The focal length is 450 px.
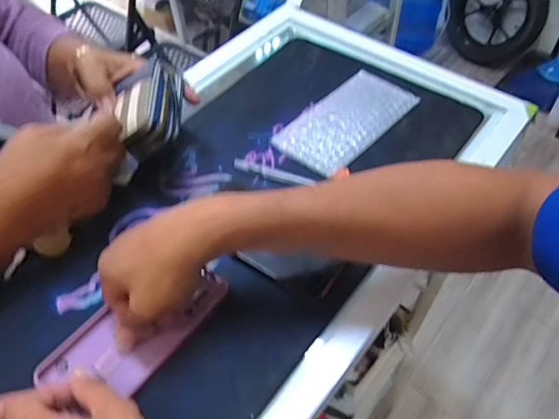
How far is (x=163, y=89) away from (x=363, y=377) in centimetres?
81.5

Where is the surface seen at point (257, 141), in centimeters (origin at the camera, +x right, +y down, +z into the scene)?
(-2.5, -8.0, 52.5)

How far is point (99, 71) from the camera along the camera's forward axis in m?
0.474

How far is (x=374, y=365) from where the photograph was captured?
1.016m

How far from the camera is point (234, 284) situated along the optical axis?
1.361 ft

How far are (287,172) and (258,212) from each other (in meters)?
0.177

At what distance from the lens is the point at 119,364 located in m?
0.378

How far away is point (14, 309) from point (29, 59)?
0.336 m

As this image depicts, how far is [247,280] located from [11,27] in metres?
0.466

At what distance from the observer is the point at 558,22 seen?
1699 millimetres

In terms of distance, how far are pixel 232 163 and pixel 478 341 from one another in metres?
1.113

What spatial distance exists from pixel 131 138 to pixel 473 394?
4.297ft

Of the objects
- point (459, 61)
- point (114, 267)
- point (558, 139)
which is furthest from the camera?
point (459, 61)

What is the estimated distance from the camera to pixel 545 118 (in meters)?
1.799

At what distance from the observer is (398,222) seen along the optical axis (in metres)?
0.314

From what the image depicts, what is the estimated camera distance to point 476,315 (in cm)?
127.3

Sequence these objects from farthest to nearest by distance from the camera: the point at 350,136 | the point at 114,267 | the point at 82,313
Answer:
the point at 350,136 → the point at 82,313 → the point at 114,267

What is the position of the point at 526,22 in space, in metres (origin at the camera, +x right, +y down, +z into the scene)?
(0.996, -0.752, 1.784)

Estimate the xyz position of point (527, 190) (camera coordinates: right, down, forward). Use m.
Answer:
(0.167, -0.013, 0.295)

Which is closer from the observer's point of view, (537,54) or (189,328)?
(189,328)

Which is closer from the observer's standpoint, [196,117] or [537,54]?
[196,117]

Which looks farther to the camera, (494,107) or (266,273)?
(494,107)

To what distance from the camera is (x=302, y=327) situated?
1.296ft
